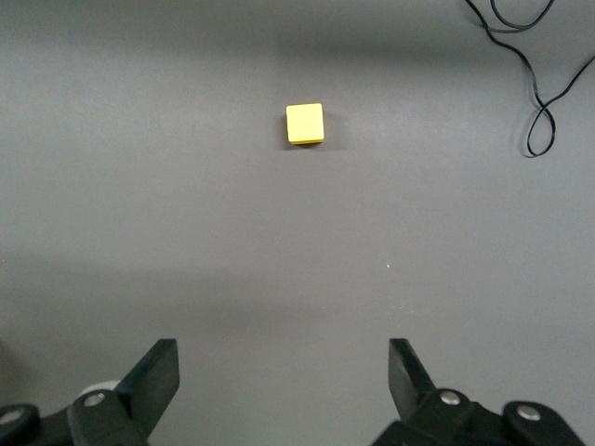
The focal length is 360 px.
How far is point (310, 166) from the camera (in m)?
0.556
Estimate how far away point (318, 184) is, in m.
0.560
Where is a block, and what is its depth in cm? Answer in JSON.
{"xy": [306, 124], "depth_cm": 50.0}
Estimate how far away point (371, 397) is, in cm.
60.4
